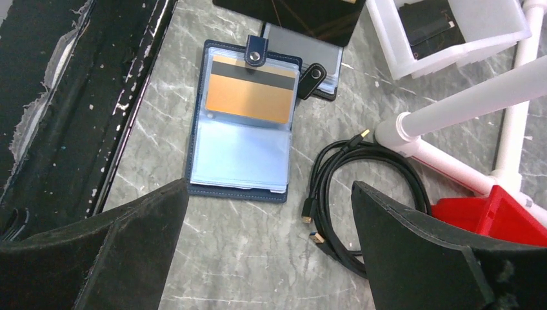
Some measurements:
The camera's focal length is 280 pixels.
With the gripper not moving, is it right or left that the gold-orange credit card must go in the image to align with it?
1) right
2) left
1) right
Find the gold-orange credit card in the image. Is the white bin at (491, 19) to the right or left of it?
1) left
2) right
2) right
In the image, is the white bin at (491, 19) up or down from the card holder at (238, 158)?
1) up
2) down
1) up
Is the card holder at (238, 158) located left or right of the gripper in the camera view?
1) right
2) left
2) left
Is the gold-orange credit card down or up from the card holder at (238, 158), going by the image?
1) down
2) up
2) up
do the fingertips overshoot the gold-orange credit card when the gripper goes 7cm forward?
1) No
2) Yes
1) No
